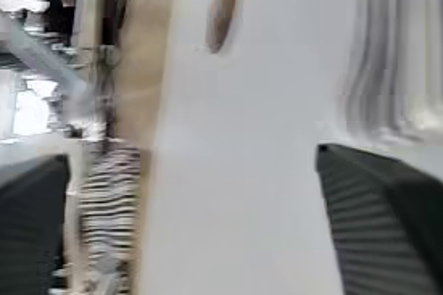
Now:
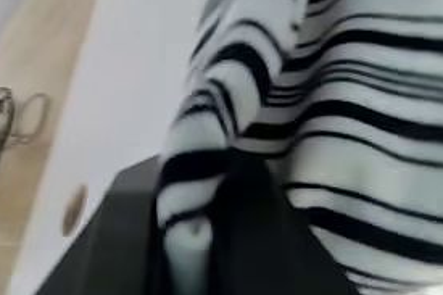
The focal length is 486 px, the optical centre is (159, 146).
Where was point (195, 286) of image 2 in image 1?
moved
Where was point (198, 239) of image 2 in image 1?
moved
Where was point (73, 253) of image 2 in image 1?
on the gripper
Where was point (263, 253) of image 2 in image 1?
on the gripper
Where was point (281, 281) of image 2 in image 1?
on the gripper
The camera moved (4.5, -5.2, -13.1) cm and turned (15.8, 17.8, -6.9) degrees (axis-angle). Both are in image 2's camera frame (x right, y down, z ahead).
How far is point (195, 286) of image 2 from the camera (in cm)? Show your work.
In image 1: it moved, so can't triangulate
Depth by eye ≈ 7.0 cm
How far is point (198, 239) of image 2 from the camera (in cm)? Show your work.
In image 1: it moved, so can't triangulate
Depth by eye ≈ 7.0 cm
